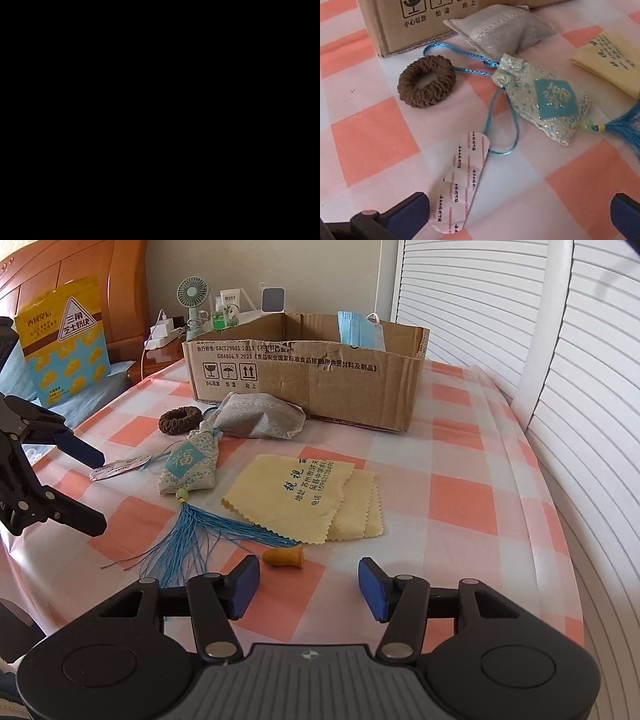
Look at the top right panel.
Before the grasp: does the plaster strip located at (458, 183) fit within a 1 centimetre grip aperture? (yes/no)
No

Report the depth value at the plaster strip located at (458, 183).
Approx. 16.2 centimetres

